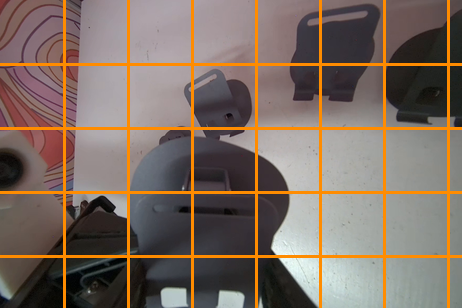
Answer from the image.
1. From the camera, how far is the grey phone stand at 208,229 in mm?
Approximately 74 millimeters.
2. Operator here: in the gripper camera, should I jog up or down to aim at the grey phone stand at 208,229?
Up.
